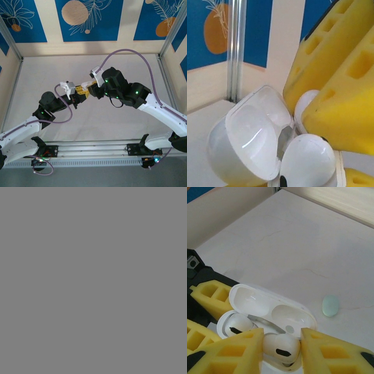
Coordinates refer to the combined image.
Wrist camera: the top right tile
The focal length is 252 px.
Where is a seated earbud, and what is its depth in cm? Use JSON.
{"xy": [308, 161], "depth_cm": 6.5}
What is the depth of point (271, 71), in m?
0.85
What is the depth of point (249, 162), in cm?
6.0
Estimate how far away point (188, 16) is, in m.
0.68
